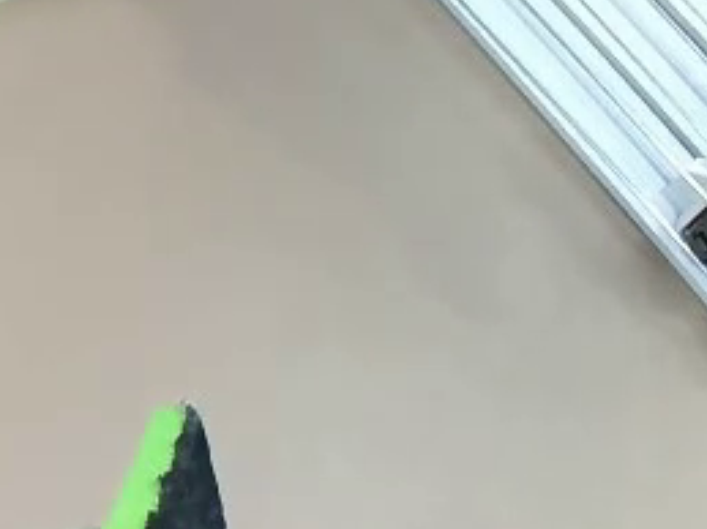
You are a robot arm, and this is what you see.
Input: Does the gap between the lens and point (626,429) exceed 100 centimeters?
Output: No.
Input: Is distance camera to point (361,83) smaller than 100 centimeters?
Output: Yes.
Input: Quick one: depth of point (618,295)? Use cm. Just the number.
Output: 60.1
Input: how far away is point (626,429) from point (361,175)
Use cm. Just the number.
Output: 22.1
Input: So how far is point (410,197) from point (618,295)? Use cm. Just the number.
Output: 14.3
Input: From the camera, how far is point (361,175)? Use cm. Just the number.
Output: 59.5
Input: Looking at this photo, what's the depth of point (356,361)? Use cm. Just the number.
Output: 55.7
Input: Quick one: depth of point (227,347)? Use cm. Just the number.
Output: 54.6
